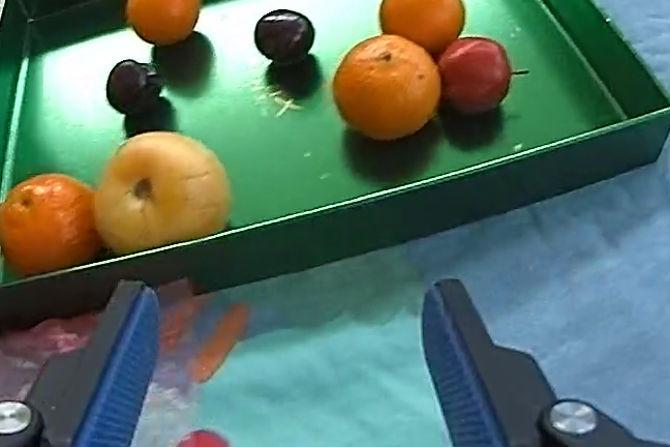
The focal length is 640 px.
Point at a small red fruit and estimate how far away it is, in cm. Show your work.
Pixel: (475, 72)
Opposite edges: (470, 36), (481, 115)
Size in pixels = sqrt((481 - 470)^2 + (115 - 36)^2) = 80 px
Real size ≈ 3.4 cm
Distance from the camera = focal length * real size / size in pixels = 640 * 3.4 / 80 = 27.2 cm
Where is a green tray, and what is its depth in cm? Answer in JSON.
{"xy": [413, 222], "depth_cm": 23.2}
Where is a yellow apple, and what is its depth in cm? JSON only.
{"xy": [161, 191], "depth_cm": 22.1}
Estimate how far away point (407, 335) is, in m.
0.210
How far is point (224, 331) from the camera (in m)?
0.222
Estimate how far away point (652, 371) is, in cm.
17.6
